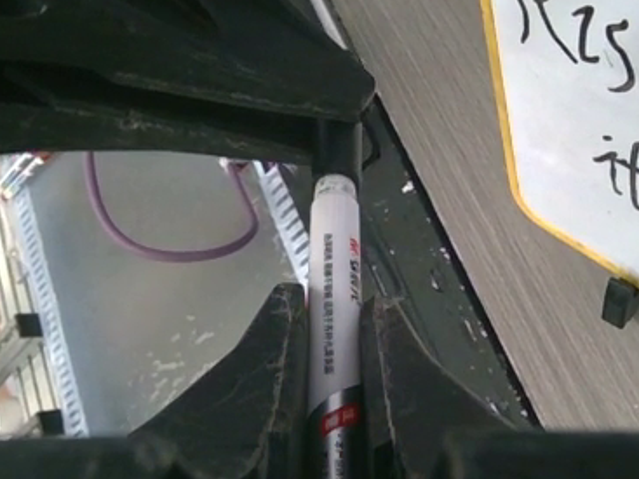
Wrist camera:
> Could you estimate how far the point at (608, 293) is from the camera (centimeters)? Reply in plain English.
Its depth is about 39.1 cm.
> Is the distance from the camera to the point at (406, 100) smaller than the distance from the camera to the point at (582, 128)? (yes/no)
no
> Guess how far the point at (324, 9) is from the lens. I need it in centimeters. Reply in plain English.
58.3 cm.
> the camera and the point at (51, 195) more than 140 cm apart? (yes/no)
no
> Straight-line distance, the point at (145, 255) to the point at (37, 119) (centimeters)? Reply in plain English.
59.2 cm or so.
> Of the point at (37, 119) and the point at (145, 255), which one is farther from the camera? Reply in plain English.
The farther one is the point at (145, 255).
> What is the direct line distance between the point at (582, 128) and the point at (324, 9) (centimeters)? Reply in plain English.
Best guess: 30.2 cm.
